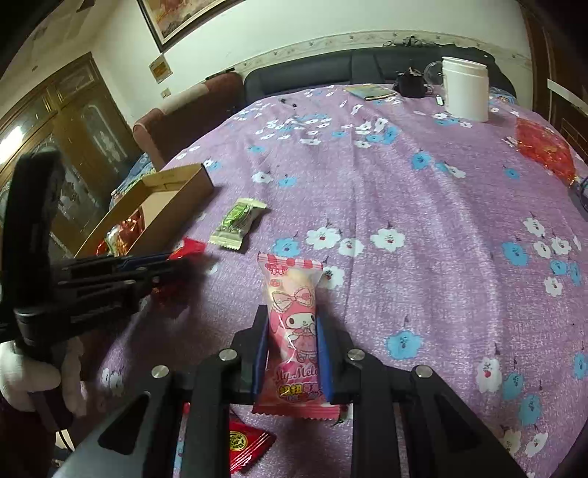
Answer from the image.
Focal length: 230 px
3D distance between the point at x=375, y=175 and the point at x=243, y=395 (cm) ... 20.6
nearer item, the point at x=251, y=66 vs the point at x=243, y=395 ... point at x=243, y=395
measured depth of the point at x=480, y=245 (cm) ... 10.5
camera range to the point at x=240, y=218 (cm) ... 19.2
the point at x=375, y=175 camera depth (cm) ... 19.8
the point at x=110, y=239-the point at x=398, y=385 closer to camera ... point at x=398, y=385
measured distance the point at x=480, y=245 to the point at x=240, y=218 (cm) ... 18.6
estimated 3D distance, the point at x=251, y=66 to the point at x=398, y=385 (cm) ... 204.7
